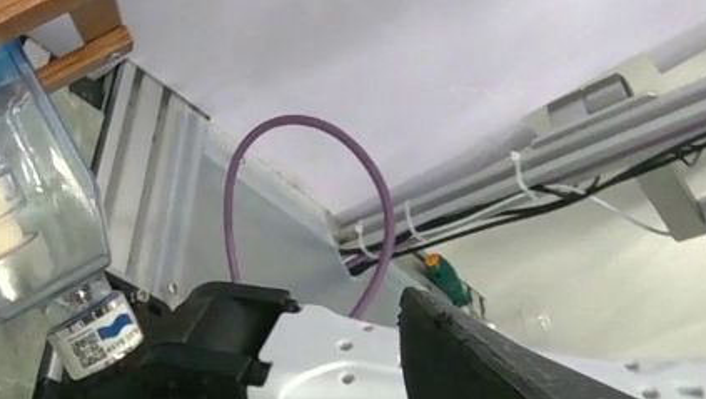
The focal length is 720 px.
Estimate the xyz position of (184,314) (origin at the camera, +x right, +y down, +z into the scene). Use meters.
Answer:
(-0.084, 0.058, 0.351)

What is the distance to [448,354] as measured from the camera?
0.122 metres

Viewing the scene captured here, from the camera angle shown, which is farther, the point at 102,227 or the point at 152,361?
the point at 152,361

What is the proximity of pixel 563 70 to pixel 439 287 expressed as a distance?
0.331m

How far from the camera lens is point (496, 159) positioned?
0.668m

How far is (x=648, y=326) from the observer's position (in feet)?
4.748

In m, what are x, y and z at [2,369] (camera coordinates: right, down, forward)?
(-0.198, 0.097, 0.378)

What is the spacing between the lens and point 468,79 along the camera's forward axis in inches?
24.02

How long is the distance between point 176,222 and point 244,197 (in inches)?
3.76

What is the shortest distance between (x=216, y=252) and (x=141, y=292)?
0.097 m

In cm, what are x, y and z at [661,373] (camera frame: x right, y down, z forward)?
(11.4, 6.6, 29.4)

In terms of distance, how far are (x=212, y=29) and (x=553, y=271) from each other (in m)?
0.865

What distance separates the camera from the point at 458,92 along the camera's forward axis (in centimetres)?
62.1

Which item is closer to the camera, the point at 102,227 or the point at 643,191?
the point at 102,227

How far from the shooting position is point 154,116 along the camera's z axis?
0.570 metres

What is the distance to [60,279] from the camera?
0.248 m

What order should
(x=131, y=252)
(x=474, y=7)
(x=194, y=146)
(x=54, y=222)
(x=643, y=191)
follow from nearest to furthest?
(x=54, y=222) < (x=131, y=252) < (x=474, y=7) < (x=194, y=146) < (x=643, y=191)

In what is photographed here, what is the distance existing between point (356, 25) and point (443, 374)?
460mm

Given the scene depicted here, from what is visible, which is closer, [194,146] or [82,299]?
[82,299]

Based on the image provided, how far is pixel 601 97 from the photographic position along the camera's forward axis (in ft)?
2.069

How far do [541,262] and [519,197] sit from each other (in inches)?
24.04

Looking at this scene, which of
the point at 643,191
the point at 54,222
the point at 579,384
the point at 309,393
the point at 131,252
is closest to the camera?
the point at 579,384

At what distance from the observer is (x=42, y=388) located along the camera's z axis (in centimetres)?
39.3
